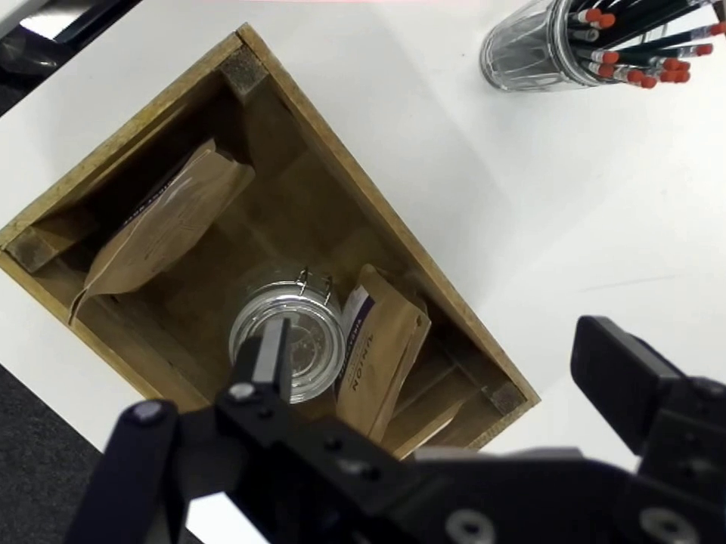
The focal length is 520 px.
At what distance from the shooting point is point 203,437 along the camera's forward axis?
107 mm

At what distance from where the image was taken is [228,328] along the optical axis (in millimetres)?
493

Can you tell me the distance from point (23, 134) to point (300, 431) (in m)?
0.45

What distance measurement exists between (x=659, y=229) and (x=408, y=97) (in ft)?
1.02

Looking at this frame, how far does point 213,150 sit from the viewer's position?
0.29 metres

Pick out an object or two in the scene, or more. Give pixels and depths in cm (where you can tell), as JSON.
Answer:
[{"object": "packet marked UNION", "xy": [384, 347], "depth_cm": 37.0}, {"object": "glass jar", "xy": [319, 343]}]

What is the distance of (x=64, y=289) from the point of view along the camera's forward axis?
34.4cm

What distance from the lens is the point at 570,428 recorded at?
0.61 metres

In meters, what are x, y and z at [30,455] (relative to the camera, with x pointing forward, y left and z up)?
(1.246, 0.834, -0.461)

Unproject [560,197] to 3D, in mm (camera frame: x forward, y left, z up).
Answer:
(543, -201, 76)

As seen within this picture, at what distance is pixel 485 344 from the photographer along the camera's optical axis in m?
0.40

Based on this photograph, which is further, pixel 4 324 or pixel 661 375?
pixel 4 324

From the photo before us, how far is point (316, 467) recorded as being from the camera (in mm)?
85

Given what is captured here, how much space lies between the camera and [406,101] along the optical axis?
486 millimetres

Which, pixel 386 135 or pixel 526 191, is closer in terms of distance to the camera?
pixel 386 135

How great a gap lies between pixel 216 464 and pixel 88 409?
462mm

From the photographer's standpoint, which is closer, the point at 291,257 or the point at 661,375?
the point at 661,375

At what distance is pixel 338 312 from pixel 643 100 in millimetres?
380
